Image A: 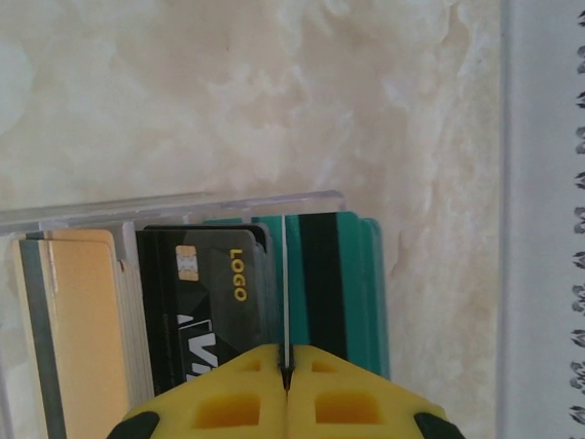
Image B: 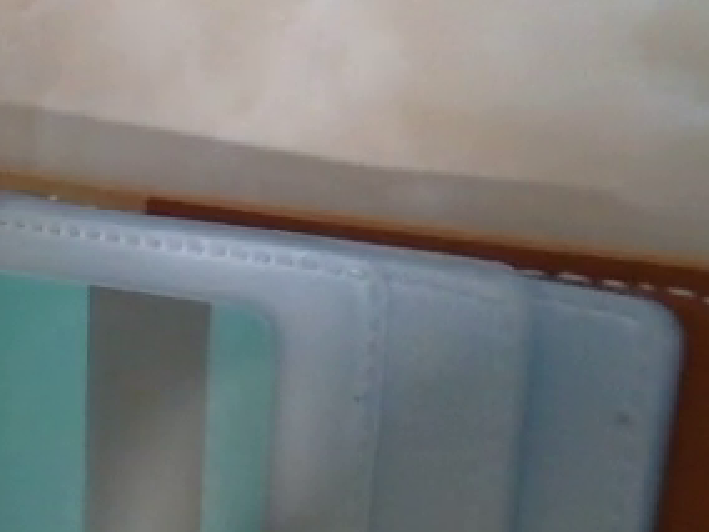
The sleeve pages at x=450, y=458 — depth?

About 0.079 m

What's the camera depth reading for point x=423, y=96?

About 0.087 m

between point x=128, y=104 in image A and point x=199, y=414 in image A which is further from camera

Point x=128, y=104 in image A

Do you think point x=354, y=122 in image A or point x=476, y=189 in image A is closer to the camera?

Point x=354, y=122 in image A

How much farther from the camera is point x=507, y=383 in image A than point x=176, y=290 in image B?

0.247 m

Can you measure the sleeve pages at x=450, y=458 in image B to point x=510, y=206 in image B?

About 0.022 m

